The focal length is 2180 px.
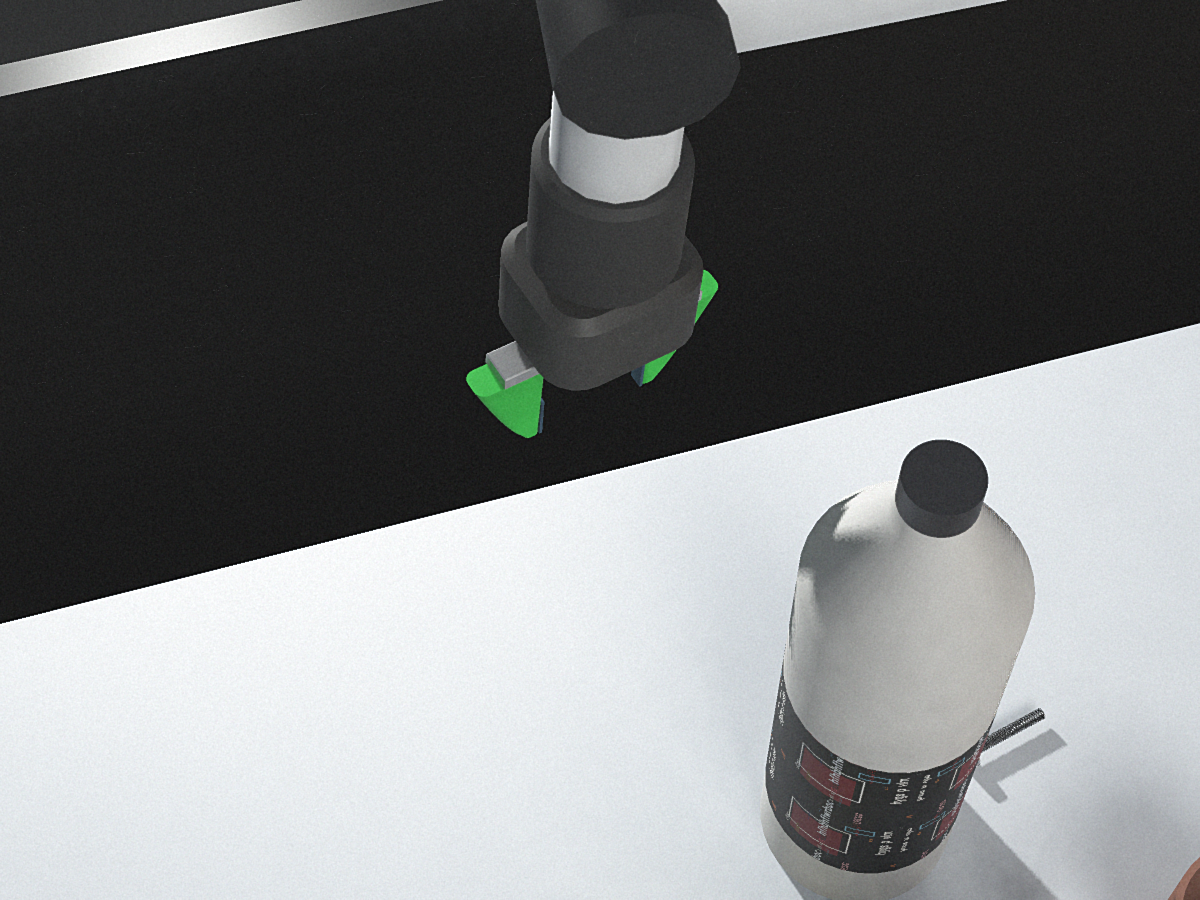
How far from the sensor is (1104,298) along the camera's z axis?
1.563 m

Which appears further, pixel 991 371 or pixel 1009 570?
pixel 991 371

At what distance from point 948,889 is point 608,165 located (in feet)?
1.436

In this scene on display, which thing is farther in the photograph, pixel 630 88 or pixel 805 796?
pixel 805 796

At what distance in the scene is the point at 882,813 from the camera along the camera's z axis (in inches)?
35.17

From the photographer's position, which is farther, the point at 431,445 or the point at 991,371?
the point at 991,371

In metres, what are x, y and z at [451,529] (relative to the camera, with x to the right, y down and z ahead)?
(-0.074, 0.040, 1.088)

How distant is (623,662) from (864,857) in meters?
0.169

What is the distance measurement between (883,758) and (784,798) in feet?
0.342

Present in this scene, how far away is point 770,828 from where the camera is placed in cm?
98.7

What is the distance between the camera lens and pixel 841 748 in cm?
85.2

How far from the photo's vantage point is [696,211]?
133.0 cm

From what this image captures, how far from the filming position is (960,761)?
86.6cm

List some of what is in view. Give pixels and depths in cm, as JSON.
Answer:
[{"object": "bottle", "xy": [892, 675], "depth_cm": 78.7}]

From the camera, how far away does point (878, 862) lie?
3.093 feet

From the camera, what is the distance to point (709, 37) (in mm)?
647

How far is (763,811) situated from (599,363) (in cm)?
30.3

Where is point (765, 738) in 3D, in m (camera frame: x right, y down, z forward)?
(0.078, 0.136, 1.030)
